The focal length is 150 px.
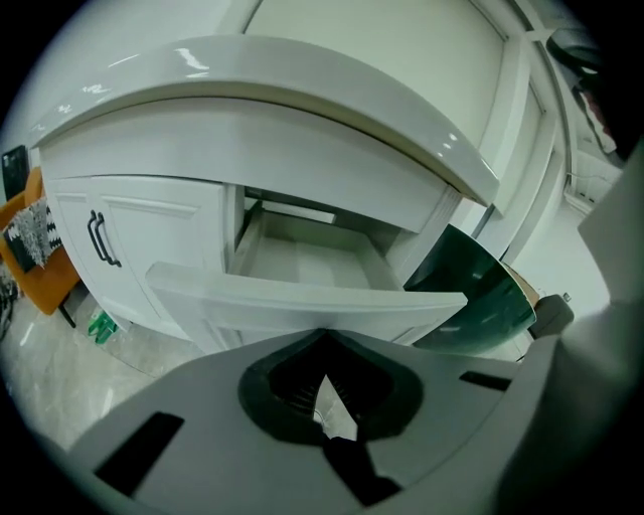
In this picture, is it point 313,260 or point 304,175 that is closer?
point 304,175

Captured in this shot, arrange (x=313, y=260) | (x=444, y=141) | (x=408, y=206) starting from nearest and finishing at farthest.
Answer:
(x=444, y=141), (x=408, y=206), (x=313, y=260)

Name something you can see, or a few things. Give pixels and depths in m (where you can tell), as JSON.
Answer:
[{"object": "black handle", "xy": [101, 240]}, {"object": "white drawer", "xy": [303, 301], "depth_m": 0.098}, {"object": "orange chair", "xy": [59, 285]}, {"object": "curved white countertop", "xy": [303, 92]}, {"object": "dark green glass panel", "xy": [483, 292]}]

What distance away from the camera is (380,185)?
0.173 m

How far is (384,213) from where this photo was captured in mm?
198

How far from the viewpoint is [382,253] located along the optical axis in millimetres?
309

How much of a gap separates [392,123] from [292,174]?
11.6 cm

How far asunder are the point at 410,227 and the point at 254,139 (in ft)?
0.778

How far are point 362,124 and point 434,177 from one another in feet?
0.416

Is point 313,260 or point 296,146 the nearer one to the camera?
point 296,146

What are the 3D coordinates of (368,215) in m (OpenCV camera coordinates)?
(0.063, -0.055, 0.198)

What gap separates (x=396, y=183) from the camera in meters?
0.172

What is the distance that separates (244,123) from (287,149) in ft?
0.161

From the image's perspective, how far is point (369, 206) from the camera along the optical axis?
190mm

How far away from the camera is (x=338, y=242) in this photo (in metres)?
0.355

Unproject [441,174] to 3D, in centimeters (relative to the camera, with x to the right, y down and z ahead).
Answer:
(16.2, -11.1, 16.1)

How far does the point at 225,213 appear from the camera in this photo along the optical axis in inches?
7.13

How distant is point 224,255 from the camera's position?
0.213 m
